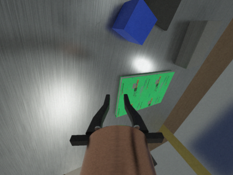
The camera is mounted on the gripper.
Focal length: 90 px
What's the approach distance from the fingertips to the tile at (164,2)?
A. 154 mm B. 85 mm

A

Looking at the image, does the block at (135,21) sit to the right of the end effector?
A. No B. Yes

B

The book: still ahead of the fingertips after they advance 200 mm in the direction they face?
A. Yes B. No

B

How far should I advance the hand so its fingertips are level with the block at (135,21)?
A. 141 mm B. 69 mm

B

